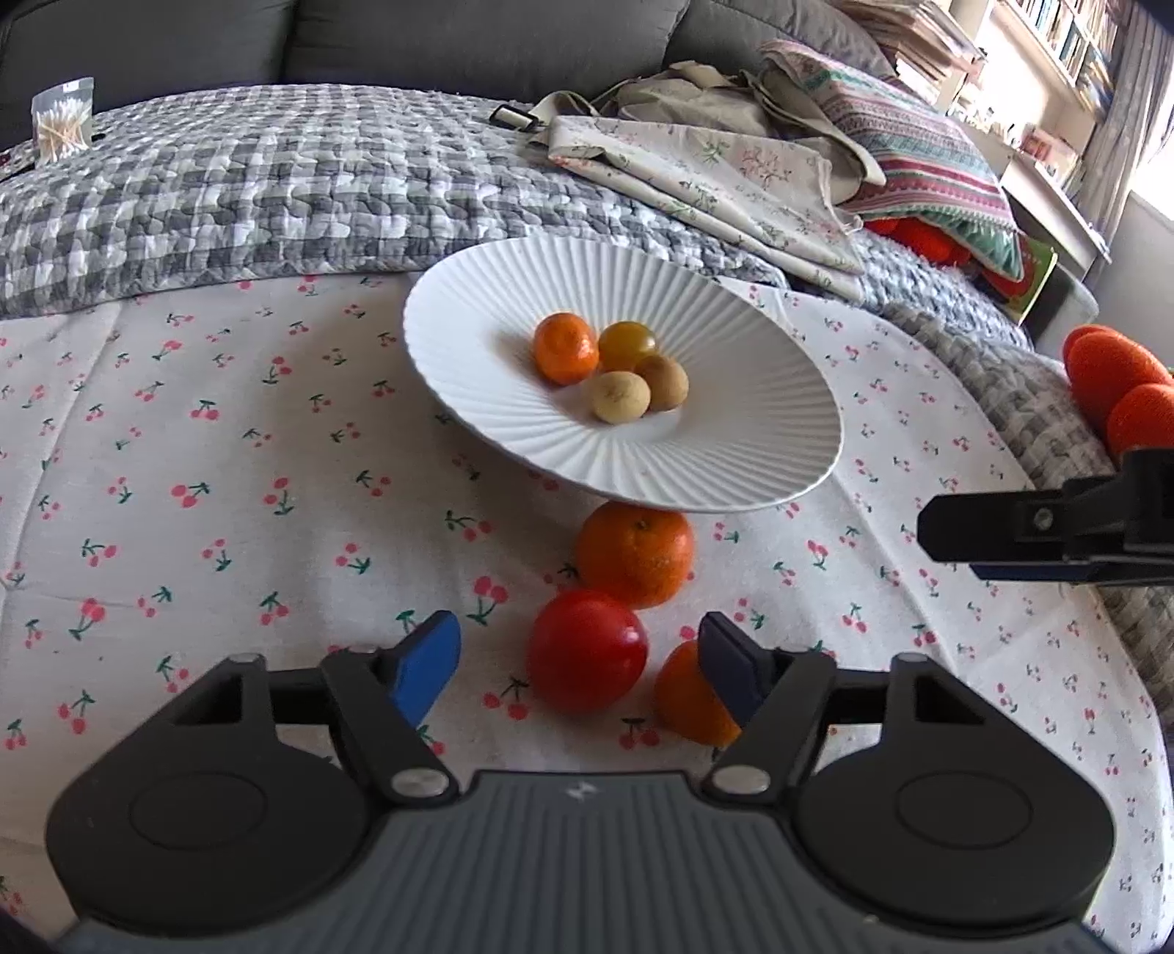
**Question:** what is distance between the red tomato at (588,643) and the mandarin at (633,555)
Reply in plain English.
**Answer:** Approximately 3.8 centimeters.

**Question:** How broad is the red tomato? Reply in plain English.
**Answer:** About 3.6 centimeters, judging by the image.

**Question:** Wider than 6 centimeters? I mean the yellow-green fruit at (621,395). Yes or no?
**Answer:** No

**Question:** Which sits in front relative to the camera, the red tomato or the white ribbed plate? Reply in plain English.
**Answer:** Should be the red tomato.

